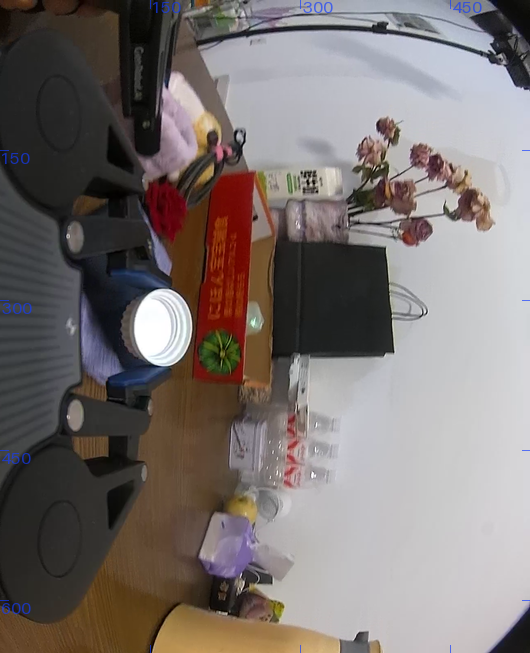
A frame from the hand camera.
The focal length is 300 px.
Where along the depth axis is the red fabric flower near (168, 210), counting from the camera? Approximately 26.3 cm
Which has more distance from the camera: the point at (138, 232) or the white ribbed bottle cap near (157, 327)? The white ribbed bottle cap near (157, 327)
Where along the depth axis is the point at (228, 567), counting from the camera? Approximately 39.6 cm
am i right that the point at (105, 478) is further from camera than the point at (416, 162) Nope
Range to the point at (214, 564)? Approximately 39.1 cm
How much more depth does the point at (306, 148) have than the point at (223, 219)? Approximately 41.2 cm
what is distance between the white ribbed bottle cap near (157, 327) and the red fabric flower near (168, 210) Approximately 16.4 cm
